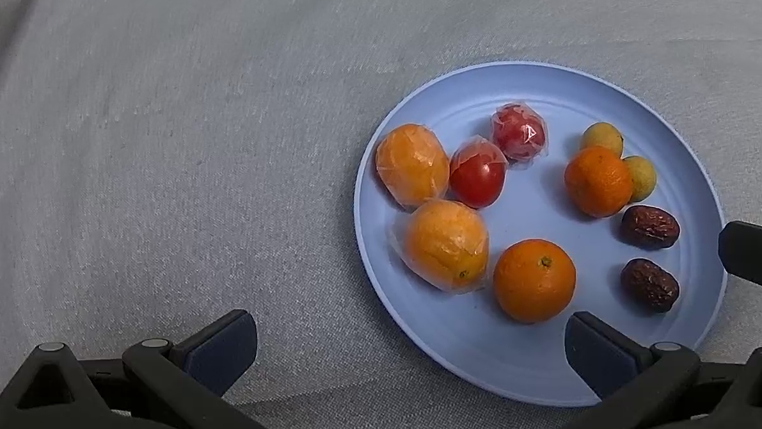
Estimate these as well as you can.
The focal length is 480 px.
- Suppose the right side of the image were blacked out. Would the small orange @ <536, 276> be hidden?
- yes
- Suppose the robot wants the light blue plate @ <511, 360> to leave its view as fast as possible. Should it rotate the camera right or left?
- left
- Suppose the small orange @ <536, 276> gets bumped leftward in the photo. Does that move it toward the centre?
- yes
